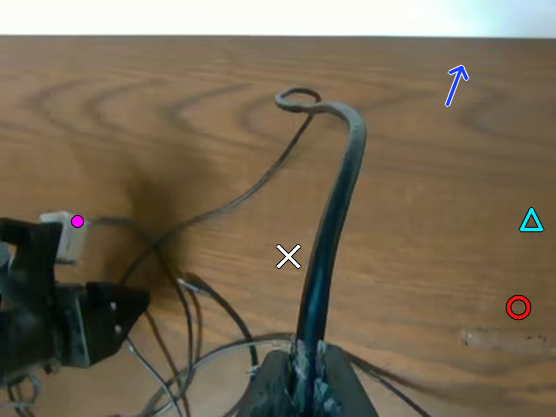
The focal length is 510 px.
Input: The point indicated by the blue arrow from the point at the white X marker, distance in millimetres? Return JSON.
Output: {"result_mm": 267}
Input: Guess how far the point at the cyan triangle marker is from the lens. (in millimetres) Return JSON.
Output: {"result_mm": 463}
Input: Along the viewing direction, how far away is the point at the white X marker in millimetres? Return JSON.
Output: {"result_mm": 515}
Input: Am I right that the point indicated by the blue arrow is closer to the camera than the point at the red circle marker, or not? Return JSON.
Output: {"result": false}
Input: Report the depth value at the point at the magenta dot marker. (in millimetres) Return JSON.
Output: {"result_mm": 455}
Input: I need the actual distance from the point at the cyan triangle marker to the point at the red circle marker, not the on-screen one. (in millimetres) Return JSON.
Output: {"result_mm": 83}
